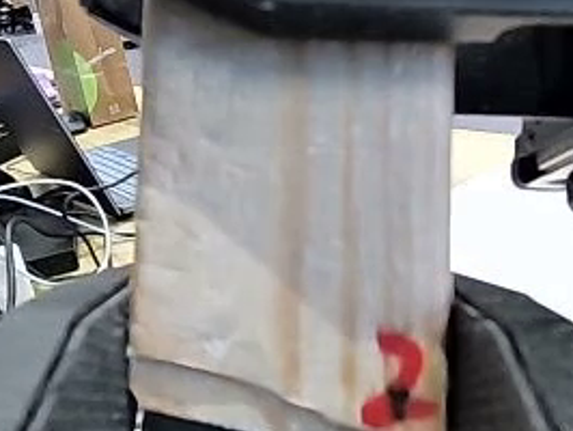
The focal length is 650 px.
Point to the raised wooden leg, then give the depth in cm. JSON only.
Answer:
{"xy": [291, 229], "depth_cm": 8.2}

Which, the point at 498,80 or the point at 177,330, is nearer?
the point at 177,330

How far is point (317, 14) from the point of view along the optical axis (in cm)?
7.9

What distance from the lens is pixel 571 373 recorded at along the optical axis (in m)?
0.065

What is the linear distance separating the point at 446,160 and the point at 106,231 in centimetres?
72.3

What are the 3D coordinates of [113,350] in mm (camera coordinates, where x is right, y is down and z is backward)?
(-21, 17, -79)

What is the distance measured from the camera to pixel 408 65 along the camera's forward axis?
0.264ft

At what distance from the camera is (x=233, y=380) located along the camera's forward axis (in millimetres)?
82

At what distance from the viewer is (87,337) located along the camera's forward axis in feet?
0.239

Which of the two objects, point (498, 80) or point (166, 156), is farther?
point (498, 80)

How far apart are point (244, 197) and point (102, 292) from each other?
22 millimetres

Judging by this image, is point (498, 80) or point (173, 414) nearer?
point (173, 414)

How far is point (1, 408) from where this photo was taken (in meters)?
0.061

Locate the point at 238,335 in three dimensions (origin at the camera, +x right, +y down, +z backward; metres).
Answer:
(-0.006, 0.015, -0.082)

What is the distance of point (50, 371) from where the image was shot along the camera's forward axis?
67 mm

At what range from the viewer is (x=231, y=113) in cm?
8.4

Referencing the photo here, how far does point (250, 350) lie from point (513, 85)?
0.074m
